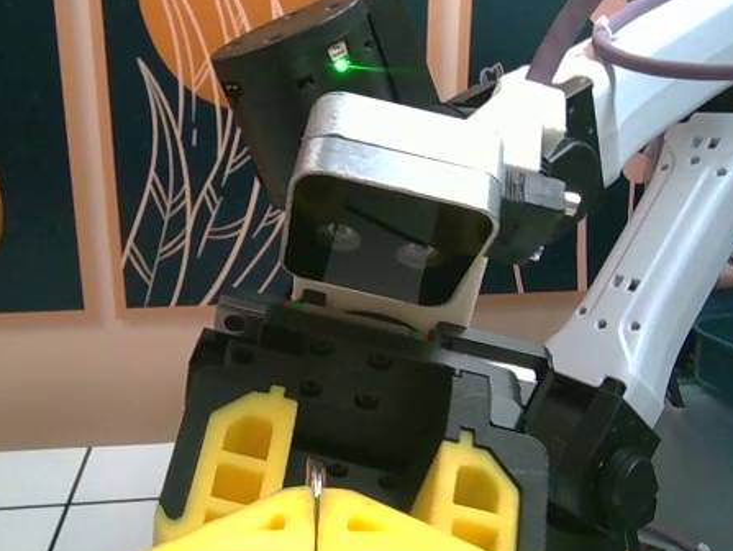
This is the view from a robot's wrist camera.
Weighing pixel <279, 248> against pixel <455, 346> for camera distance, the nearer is pixel <455, 346>.
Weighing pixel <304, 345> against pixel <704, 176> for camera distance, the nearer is pixel <304, 345>.
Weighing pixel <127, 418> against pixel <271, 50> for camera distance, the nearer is pixel <271, 50>.
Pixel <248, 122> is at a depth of 9 inches.
